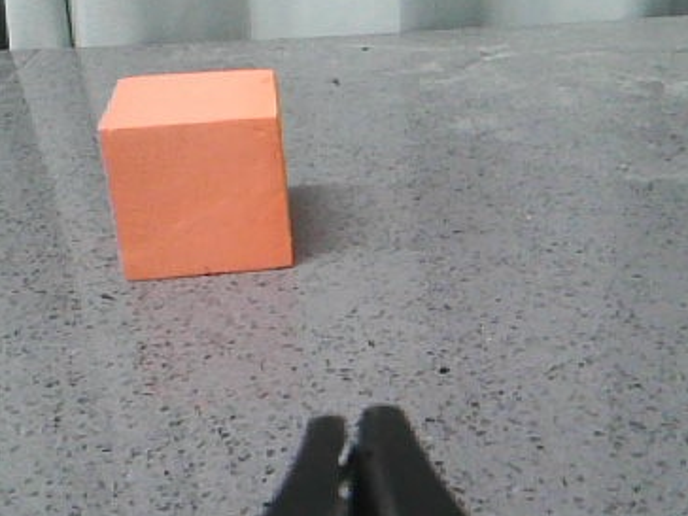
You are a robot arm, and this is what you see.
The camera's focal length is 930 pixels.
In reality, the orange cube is six centimetres wide.
